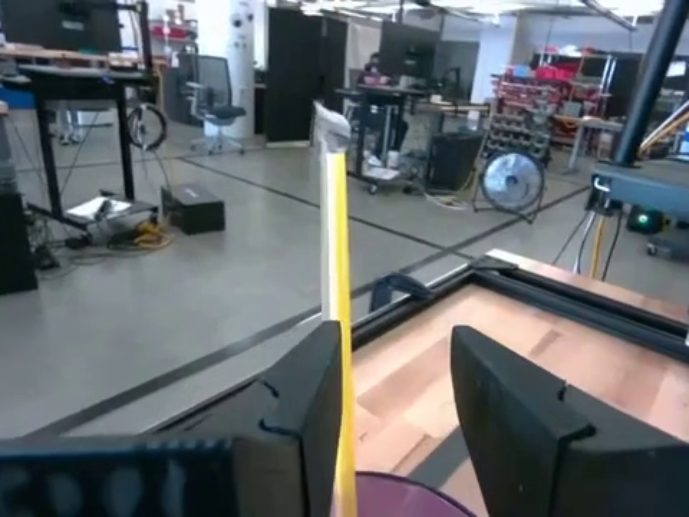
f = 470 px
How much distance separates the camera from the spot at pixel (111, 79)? around 2.82 m
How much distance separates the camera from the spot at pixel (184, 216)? around 3.07 m
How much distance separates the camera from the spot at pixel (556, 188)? around 4.99 m
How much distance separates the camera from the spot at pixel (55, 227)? around 2.94 m
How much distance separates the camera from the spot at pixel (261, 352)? around 1.95 m
